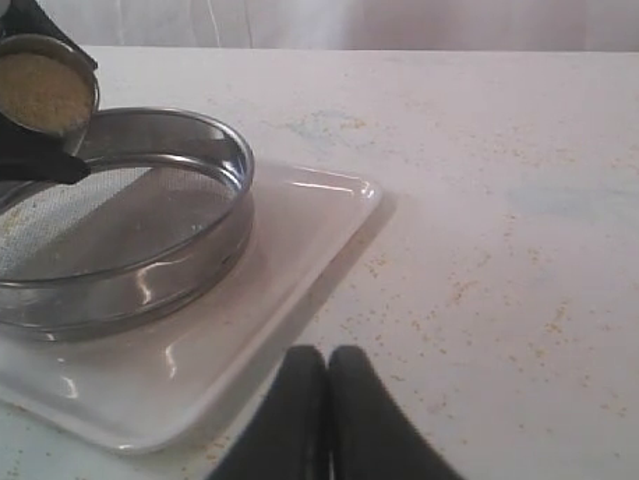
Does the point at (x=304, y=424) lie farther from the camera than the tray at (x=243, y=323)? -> No
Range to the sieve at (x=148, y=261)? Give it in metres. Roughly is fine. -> About 0.36 m
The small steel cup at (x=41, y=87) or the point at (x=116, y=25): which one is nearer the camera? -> The small steel cup at (x=41, y=87)
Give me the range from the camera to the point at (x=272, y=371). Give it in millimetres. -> About 360 mm
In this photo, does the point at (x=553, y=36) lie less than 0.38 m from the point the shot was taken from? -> No
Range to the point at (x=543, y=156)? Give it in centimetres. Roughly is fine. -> About 51 cm
